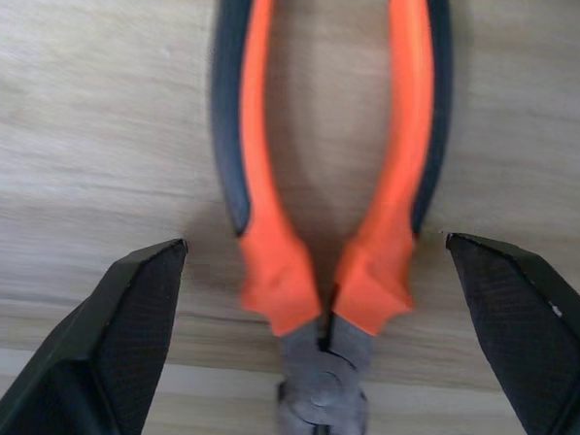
[request] how far away is the pliers at column 279, row 268 from the camera in this shot
Answer in centimeters. Just the number.
[reply] 8.9
[request] how far away is pixel column 559, row 291 from the camera in this shot
Answer in centimeters. Just the number.
[reply] 7.0
[request] how far away is pixel column 187, row 122 from the camera in this shot
Answer in centimeters. Just the number.
[reply] 9.7
